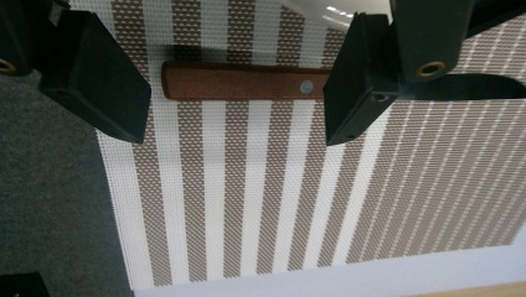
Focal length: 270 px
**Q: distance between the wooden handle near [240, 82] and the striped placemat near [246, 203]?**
Roughly 8 centimeters.

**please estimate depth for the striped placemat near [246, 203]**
Roughly 16 centimeters.

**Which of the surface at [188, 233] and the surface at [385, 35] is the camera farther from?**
The surface at [188, 233].

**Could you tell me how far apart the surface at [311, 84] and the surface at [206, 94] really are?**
Roughly 5 centimeters.

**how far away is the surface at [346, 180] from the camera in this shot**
Roughly 17 centimeters.

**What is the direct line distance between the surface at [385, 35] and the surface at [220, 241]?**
Roughly 15 centimeters.

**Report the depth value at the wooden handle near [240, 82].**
Roughly 12 centimeters.

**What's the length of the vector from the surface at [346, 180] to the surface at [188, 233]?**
Roughly 10 centimeters.

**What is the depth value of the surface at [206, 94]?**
Roughly 12 centimeters.

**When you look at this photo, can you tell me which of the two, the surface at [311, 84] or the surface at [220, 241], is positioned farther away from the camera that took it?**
The surface at [220, 241].

